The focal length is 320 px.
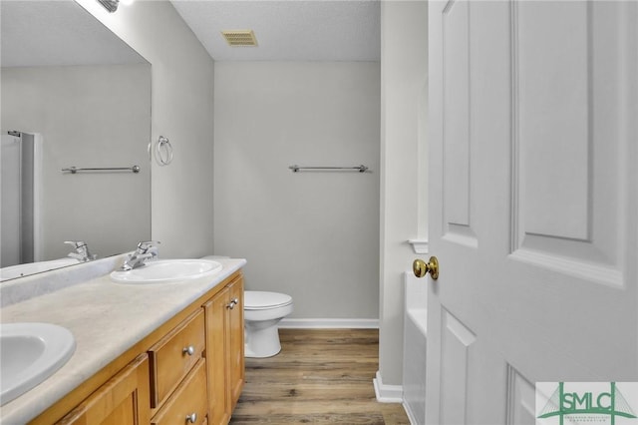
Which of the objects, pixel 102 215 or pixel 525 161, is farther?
pixel 102 215

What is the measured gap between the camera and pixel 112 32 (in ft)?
5.08

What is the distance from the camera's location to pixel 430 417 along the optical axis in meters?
0.90

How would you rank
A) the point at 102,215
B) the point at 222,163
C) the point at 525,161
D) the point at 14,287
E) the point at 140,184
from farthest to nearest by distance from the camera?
the point at 222,163
the point at 140,184
the point at 102,215
the point at 14,287
the point at 525,161

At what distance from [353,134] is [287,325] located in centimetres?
188

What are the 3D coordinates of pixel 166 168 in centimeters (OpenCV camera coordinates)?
(-99, -29, 209)

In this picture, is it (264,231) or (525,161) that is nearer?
(525,161)

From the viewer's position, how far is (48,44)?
1.21 metres

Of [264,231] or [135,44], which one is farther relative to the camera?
[264,231]

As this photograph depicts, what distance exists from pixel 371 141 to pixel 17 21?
2.43 meters

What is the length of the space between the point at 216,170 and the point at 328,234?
3.96ft

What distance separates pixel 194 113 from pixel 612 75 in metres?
2.65

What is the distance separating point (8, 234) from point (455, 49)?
4.76 ft

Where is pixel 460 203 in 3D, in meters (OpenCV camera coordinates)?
(0.31, -0.02, 0.71)

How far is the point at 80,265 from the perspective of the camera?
1.35 m

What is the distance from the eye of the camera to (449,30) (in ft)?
2.51

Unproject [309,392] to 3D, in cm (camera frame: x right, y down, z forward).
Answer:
(-6, 110, 196)

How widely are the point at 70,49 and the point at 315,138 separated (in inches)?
76.7

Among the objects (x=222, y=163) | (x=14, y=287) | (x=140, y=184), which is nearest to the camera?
(x=14, y=287)

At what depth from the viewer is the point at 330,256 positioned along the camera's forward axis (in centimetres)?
303

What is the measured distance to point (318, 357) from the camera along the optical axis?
2.42m

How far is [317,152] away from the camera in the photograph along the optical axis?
9.86 feet

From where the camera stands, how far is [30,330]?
27.7 inches
